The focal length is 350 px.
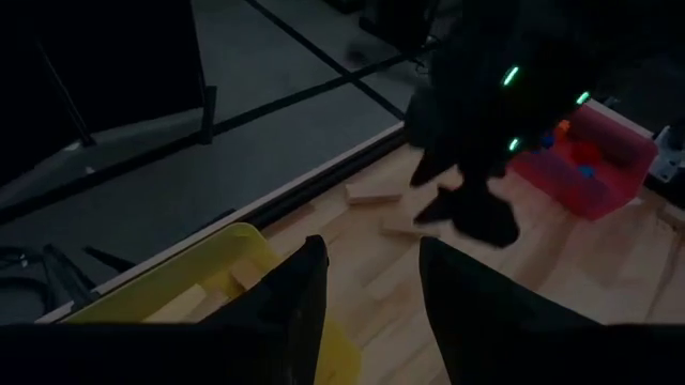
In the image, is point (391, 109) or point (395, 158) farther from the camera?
point (391, 109)

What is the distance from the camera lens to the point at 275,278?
7.6 cm

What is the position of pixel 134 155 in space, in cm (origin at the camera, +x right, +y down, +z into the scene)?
(-93.1, -17.8, 152.0)

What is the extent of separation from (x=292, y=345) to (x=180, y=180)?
158.0cm

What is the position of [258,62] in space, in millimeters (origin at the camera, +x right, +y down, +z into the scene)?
(-530, -817, 2115)

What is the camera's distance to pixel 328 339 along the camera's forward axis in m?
0.32

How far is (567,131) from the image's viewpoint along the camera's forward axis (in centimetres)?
64.1

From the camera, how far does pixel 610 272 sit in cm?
46.6

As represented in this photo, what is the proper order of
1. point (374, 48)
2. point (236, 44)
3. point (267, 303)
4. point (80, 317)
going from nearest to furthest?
point (267, 303) < point (80, 317) < point (236, 44) < point (374, 48)

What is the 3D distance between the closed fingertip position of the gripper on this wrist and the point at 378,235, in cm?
33.8

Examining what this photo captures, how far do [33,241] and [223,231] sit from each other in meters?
1.31

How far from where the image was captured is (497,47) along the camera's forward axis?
0.713ft

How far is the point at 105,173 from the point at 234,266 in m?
1.39

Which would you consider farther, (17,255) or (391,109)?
(391,109)

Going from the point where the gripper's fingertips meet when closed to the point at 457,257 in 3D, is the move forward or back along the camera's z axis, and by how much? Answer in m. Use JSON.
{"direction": "back", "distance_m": 0.020}

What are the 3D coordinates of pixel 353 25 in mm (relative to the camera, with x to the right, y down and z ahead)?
(66, -1280, 2586)

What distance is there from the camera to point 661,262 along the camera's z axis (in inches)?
19.29

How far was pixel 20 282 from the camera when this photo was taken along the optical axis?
3.576ft

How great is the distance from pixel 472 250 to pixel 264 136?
1.44 meters

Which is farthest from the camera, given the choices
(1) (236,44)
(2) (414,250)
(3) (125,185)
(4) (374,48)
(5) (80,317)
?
(4) (374,48)

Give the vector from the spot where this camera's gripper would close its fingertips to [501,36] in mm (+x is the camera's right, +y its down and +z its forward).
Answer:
(88, -119, 106)

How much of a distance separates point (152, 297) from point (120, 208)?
124.1 centimetres

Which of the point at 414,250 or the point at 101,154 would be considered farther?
the point at 101,154

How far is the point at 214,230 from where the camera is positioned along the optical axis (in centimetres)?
40.3

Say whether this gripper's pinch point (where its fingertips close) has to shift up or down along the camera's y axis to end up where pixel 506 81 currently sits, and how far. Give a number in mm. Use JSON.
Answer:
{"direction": "up", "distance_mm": 95}

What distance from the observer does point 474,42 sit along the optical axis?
0.757 ft

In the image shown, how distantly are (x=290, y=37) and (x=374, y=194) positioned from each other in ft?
7.21
